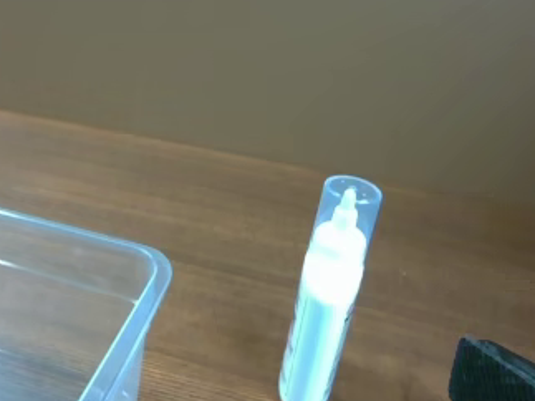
Could a small leftward step, from the camera's view, help line the gripper up with the bottle at (348, 211)? Return JSON. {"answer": "no"}
To lose sight of the bottle at (348, 211) as quickly as possible by panning, which way should the camera go, right or left? Return JSON. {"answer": "left"}
